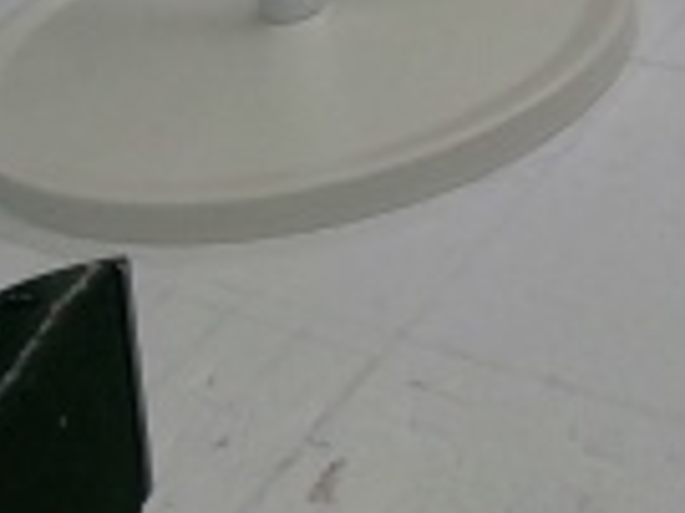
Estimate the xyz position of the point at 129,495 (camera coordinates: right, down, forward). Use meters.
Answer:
(-0.019, 0.022, 0.101)

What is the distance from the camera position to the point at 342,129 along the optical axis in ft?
0.918

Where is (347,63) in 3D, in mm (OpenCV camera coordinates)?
(2, -53, 308)

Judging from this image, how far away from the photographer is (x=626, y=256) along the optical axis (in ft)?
0.767

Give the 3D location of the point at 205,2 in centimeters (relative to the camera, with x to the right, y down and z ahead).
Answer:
(-4.3, -8.2, 36.6)

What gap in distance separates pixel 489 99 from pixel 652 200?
0.052 m

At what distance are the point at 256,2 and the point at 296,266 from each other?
0.439 ft

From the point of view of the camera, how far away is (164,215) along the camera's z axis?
26.9 centimetres

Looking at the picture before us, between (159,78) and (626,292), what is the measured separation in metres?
0.160

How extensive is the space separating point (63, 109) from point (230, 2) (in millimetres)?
72

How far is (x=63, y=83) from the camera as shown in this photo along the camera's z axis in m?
0.334

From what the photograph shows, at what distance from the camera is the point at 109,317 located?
0.098m

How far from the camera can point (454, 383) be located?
8.36 inches

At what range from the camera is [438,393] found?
0.212 m

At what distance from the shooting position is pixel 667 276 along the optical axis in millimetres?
226

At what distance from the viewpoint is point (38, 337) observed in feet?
0.282

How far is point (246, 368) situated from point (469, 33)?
0.426 ft
